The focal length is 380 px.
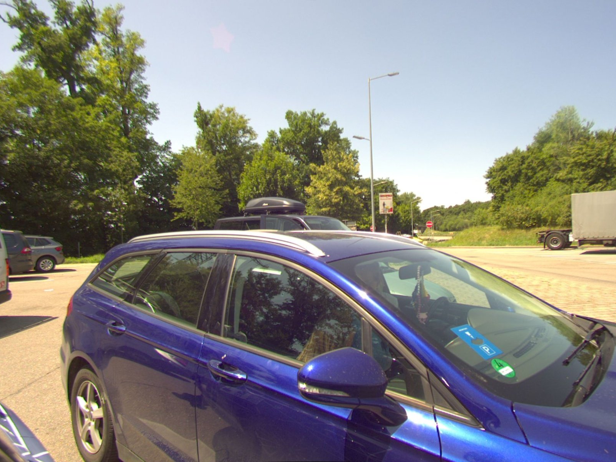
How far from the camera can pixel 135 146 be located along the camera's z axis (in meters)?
36.7

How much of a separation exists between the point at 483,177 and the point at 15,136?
160 feet

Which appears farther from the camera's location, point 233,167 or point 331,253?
point 233,167

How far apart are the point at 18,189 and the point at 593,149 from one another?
47.5 metres

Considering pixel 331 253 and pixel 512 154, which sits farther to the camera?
pixel 512 154

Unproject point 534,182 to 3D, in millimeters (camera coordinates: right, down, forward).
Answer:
(26158, -5417, 43923)

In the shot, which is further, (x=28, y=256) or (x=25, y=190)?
(x=25, y=190)

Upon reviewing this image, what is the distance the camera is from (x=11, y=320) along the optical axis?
6954 millimetres

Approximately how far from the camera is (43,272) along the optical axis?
52.5ft

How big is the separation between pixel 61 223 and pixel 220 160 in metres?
21.5

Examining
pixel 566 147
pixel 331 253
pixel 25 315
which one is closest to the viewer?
pixel 331 253

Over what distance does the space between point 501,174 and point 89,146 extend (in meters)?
43.6

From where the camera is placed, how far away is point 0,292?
6.91 m

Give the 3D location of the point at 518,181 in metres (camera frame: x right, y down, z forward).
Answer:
(25.50, -5.88, 46.03)

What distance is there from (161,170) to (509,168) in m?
40.2

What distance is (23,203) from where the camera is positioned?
26.4 metres

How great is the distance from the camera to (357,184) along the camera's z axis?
80.7 ft

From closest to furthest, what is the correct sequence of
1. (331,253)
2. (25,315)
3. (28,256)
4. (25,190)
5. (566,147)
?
1. (331,253)
2. (25,315)
3. (28,256)
4. (25,190)
5. (566,147)

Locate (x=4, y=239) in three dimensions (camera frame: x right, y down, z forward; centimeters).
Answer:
(-560, 16, 718)

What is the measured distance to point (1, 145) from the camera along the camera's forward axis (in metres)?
25.9

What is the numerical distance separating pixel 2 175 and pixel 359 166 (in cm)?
2151

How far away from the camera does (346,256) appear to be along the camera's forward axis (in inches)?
96.9

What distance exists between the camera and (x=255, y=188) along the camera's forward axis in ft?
116
